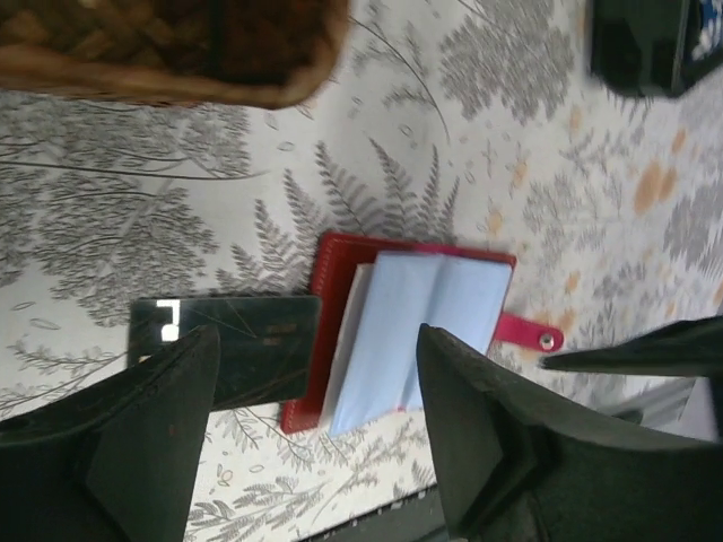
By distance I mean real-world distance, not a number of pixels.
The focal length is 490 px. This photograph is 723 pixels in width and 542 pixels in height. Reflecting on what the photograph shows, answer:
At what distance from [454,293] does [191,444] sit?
0.649ft

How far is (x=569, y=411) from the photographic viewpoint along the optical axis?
0.277 feet

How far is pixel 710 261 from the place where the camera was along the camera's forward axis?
24.37 inches

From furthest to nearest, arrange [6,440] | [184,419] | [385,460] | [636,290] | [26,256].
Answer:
[636,290] > [385,460] > [26,256] > [184,419] > [6,440]

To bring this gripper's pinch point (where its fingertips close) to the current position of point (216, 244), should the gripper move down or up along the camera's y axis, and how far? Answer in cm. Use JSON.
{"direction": "up", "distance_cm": 3.1}

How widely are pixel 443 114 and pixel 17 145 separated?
188 millimetres

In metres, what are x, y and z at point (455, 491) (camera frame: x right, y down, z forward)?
(0.021, 0.050, 0.110)

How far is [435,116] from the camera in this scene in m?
0.247

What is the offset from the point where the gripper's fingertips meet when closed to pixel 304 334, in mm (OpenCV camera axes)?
(-14, 10, 79)

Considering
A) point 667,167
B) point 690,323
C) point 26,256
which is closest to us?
point 26,256

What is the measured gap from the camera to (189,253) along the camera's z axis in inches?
7.27

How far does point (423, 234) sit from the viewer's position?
268 mm

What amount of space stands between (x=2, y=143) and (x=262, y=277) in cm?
10.5

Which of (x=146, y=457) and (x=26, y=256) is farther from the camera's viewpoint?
(x=26, y=256)

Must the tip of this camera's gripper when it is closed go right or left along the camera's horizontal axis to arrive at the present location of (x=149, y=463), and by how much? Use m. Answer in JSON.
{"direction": "left", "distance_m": 0.027}

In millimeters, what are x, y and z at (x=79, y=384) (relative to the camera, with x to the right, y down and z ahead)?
(-105, 42, 172)

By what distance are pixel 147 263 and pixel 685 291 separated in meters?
0.622

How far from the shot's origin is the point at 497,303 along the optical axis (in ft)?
1.037

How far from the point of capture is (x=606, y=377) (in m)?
0.519

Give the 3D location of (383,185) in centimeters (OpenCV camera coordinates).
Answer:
(1.0, -4.1, 23.9)

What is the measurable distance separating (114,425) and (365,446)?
240 millimetres

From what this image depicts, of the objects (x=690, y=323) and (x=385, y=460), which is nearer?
(x=690, y=323)

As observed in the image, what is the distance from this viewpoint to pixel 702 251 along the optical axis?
1.922ft

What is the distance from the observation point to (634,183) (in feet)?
1.367

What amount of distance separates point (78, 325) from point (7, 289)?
1.03 inches

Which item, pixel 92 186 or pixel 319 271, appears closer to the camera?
pixel 92 186

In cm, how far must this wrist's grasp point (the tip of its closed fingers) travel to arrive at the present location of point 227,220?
7.2
